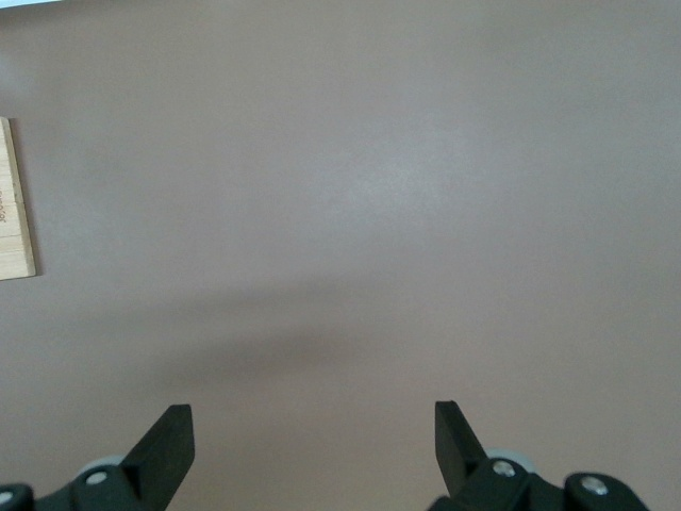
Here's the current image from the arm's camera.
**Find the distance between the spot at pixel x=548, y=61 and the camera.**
604 mm

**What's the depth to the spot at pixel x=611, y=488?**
93 mm

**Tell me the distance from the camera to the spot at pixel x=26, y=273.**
611 mm

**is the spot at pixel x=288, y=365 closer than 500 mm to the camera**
no

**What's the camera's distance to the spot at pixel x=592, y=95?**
608 mm

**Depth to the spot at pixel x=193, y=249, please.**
625 mm

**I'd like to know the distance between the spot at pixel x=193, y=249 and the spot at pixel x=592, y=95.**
642 mm

